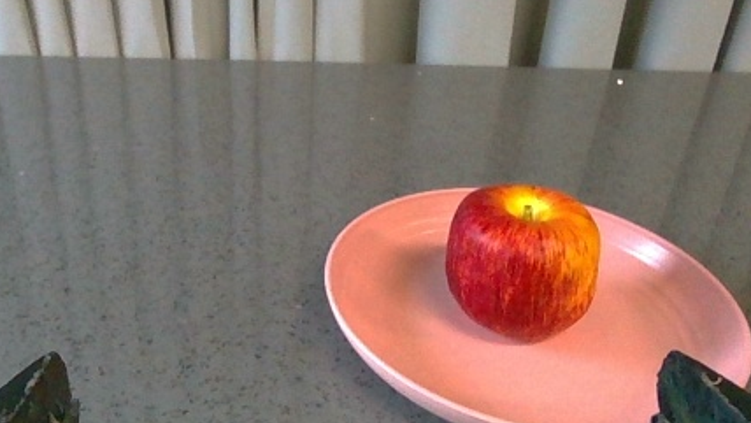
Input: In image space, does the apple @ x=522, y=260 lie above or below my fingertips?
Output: The apple @ x=522, y=260 appears above the fingertips in the picture.
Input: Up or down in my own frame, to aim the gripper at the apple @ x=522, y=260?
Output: Move the gripper down.
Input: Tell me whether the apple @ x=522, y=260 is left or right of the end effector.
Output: It's right for the apple @ x=522, y=260.
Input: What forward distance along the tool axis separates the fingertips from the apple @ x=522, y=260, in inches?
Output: Close to 6.9 in.
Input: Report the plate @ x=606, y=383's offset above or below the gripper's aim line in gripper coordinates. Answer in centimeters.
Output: Shift 15.3 cm down.
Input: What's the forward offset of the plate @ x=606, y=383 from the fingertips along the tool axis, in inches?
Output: 6.1 in forward.
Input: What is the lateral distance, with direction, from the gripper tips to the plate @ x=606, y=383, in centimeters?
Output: It's 13.4 cm right.
